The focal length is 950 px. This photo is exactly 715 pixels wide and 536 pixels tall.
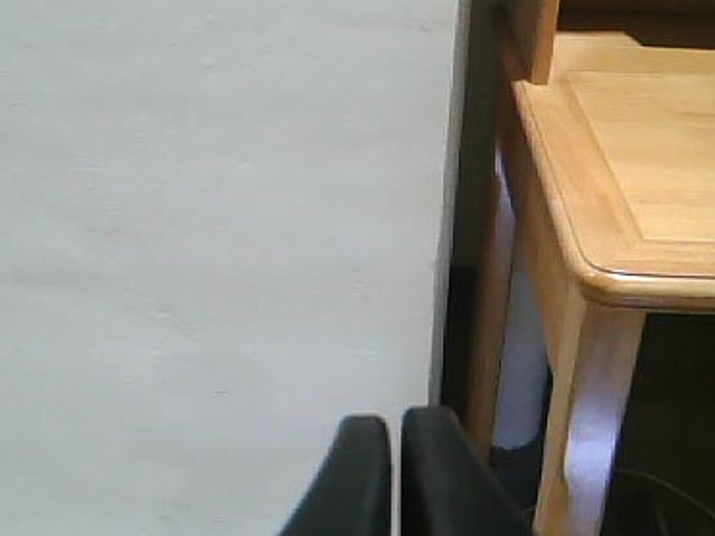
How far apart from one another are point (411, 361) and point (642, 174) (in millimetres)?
352

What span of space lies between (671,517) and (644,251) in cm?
92.9

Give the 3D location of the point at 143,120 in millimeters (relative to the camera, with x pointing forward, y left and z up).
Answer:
(803, 178, 123)

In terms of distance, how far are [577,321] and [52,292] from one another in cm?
51.9

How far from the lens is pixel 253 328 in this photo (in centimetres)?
91.1

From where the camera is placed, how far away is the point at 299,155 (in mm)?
815

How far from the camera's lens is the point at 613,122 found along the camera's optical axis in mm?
719

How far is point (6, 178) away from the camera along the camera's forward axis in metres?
0.835

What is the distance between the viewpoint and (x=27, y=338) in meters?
0.924

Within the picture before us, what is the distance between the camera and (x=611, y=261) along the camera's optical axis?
1.801ft

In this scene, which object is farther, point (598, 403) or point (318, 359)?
point (318, 359)

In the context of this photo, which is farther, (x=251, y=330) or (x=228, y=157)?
(x=251, y=330)

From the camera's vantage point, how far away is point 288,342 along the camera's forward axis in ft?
3.014

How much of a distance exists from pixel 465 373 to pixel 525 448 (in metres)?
0.183

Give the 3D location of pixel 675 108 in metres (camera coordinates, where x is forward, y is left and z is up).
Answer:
(0.741, -0.250, 0.125)

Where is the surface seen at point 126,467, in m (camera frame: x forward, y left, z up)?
(1.008, 0.238, -0.206)

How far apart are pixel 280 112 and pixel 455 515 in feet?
2.375

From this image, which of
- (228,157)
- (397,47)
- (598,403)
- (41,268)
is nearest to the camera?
(598,403)

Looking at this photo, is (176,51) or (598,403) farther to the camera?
(176,51)

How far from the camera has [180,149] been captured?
0.816 meters

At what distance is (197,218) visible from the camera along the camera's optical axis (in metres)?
0.851

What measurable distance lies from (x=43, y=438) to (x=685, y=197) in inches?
26.94

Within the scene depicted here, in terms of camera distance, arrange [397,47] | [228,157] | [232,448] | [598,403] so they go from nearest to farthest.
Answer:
[598,403] < [397,47] < [228,157] < [232,448]
